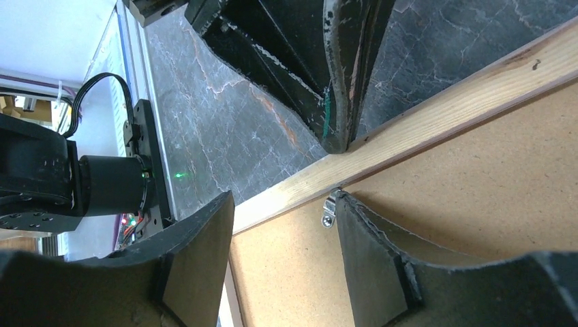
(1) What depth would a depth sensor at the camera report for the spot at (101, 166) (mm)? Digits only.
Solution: 286
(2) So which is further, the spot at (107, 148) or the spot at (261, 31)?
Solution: spot at (107, 148)
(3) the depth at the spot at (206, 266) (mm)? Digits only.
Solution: 97
